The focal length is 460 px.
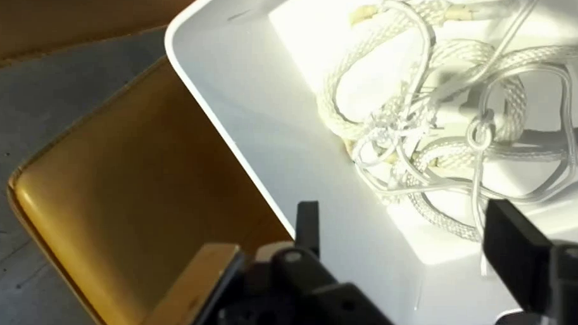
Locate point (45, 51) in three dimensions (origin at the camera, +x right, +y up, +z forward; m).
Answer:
(-0.175, 0.080, 0.355)

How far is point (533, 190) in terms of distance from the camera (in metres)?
0.458

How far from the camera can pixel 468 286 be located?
19.17 inches

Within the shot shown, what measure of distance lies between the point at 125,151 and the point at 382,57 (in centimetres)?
25.2

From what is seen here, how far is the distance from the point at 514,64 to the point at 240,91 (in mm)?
247

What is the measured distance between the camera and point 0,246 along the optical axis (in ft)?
1.391

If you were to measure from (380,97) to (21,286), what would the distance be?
0.374 meters

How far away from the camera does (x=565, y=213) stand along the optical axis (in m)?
0.455

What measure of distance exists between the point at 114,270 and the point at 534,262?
0.322 metres

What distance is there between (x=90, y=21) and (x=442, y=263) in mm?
440

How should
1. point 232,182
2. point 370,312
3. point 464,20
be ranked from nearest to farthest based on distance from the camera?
point 370,312, point 464,20, point 232,182

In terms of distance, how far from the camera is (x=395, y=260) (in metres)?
0.521

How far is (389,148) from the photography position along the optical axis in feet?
1.596

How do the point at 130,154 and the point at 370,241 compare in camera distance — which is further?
the point at 370,241

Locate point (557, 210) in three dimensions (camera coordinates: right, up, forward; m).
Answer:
(0.276, -0.049, 0.457)

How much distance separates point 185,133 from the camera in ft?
1.463

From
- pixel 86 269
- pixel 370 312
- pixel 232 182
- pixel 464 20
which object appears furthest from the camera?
pixel 232 182

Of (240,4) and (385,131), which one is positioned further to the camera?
(385,131)

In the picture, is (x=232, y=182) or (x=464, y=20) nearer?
(x=464, y=20)

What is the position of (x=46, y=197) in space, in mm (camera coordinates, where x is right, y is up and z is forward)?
(-173, -26, 347)

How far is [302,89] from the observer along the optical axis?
49.4 centimetres

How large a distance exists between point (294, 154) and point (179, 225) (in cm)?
12.2

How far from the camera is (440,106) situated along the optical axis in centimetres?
44.9
